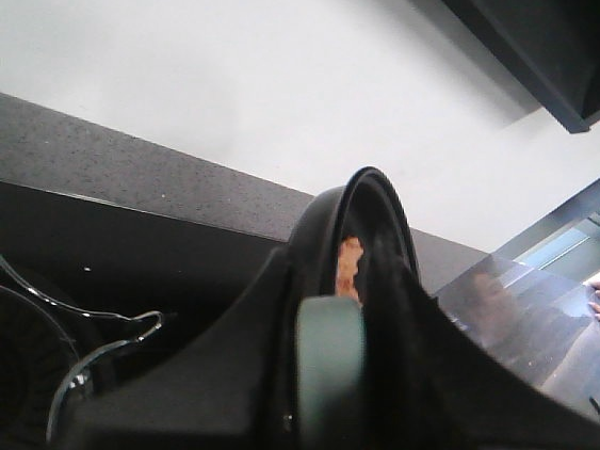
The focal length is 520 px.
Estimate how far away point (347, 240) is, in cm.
23.7
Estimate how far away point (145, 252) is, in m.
0.45
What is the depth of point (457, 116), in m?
0.72
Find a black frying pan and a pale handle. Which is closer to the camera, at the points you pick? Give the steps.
Black frying pan: pixel (368, 226), depth ~ 24.5 cm
Pale handle: pixel (330, 366), depth ~ 8.7 cm
Compare the depths: 8.7 < 24.5
Answer: pale handle
